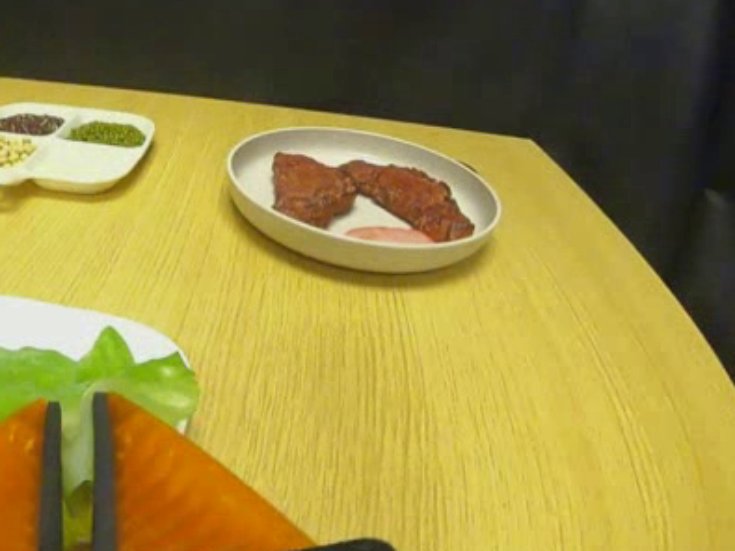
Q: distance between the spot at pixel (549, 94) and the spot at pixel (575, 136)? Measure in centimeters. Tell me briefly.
Going straight from the spot at pixel (549, 94) to the spot at pixel (575, 136) covers 7.1 cm.
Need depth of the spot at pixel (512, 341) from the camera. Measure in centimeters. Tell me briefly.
Measured from the camera, the spot at pixel (512, 341) is 36.0 cm away.
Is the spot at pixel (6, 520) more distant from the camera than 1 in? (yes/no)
yes
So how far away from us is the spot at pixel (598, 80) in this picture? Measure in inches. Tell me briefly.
The camera is separated from the spot at pixel (598, 80) by 26.4 in.
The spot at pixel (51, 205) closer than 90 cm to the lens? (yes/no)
yes
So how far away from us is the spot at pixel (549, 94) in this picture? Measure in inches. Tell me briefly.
The spot at pixel (549, 94) sits 26.9 in from the camera.
